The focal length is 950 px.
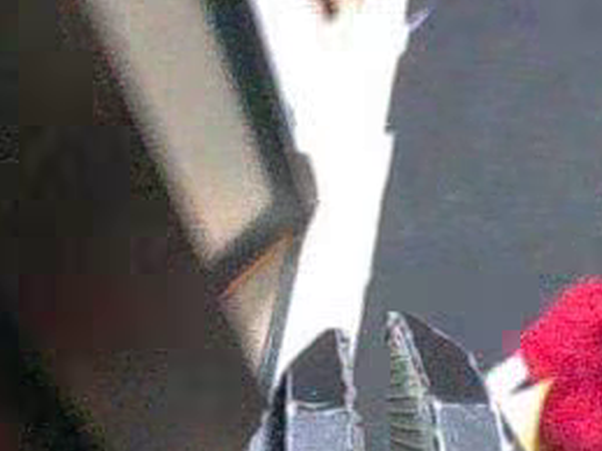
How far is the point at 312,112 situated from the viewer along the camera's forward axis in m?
1.31

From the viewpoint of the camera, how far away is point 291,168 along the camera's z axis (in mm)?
1243

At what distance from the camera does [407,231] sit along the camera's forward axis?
4.023ft

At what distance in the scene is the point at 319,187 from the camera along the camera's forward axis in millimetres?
1328

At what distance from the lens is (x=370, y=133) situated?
1397 millimetres

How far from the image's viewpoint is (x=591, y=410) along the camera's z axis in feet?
1.18

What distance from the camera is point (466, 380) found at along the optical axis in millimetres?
92
